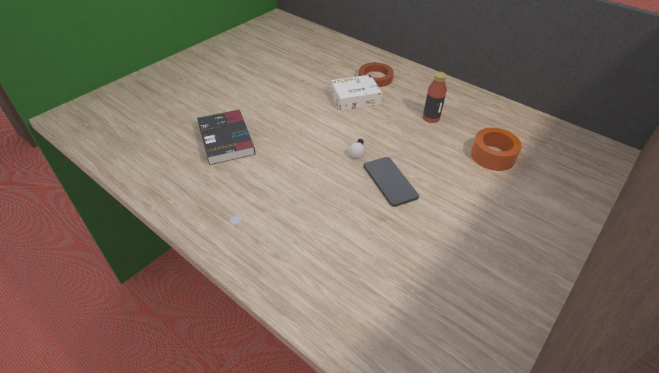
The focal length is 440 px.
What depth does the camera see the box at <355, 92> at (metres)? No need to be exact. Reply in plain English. 1.3 metres, roughly.
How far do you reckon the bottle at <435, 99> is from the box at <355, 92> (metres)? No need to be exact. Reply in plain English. Approximately 0.2 metres.
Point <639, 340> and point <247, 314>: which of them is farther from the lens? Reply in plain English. I'd go with point <247, 314>.
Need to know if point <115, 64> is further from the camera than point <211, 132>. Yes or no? Yes.
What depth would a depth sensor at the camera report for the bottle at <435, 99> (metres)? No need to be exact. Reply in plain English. Looks like 1.2 metres.
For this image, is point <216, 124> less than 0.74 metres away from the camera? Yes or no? No.
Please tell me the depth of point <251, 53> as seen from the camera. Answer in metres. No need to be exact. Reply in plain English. The camera is 1.5 metres from point <251, 53>.
